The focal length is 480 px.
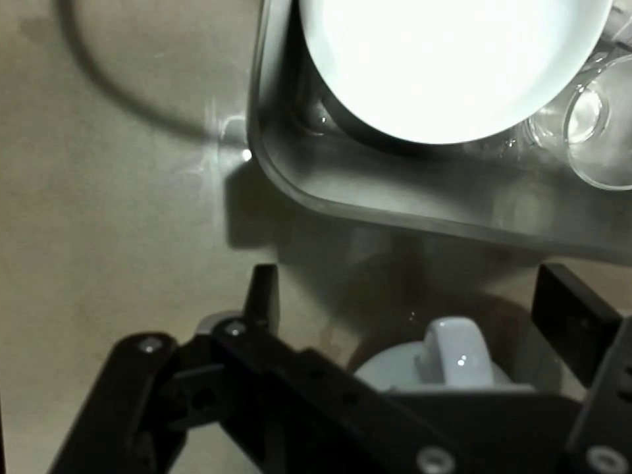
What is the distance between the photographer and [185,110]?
168 mm

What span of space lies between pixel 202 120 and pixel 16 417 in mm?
164

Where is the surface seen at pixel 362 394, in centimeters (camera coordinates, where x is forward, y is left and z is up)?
(8.6, -0.8, -2.8)

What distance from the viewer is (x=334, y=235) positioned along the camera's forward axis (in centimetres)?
18.4

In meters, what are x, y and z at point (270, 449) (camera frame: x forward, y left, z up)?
(0.098, 0.009, -0.043)

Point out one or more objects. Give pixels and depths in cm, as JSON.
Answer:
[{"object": "broad white bowl", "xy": [461, 66], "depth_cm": 26.7}, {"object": "steel sink", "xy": [349, 210], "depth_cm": 19.1}]

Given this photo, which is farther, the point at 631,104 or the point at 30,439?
the point at 631,104

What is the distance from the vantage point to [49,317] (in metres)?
0.20

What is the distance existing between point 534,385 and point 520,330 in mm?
29

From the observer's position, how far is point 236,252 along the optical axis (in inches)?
7.38

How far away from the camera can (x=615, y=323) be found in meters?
0.12

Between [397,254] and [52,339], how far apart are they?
0.15 metres

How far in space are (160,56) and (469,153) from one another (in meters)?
0.24

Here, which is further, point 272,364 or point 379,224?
point 379,224

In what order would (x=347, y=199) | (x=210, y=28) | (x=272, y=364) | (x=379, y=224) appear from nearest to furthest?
(x=272, y=364), (x=210, y=28), (x=379, y=224), (x=347, y=199)

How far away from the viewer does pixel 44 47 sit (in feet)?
0.53

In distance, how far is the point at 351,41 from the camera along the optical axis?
0.27 metres

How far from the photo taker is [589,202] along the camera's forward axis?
0.986 ft
